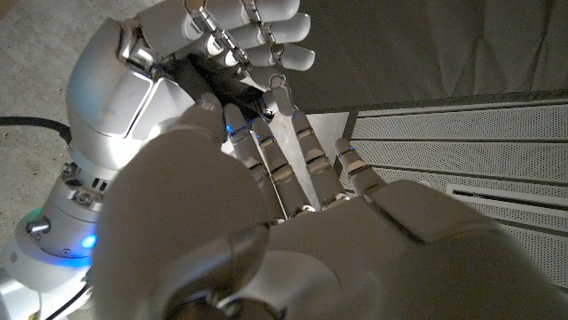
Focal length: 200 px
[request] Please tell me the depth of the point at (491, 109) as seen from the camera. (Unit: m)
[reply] 1.109
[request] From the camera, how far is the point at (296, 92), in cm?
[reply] 89.7
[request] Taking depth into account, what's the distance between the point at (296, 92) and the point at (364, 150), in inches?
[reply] 32.2
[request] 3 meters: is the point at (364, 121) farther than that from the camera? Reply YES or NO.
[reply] NO
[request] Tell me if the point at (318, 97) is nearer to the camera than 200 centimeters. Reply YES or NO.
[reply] YES
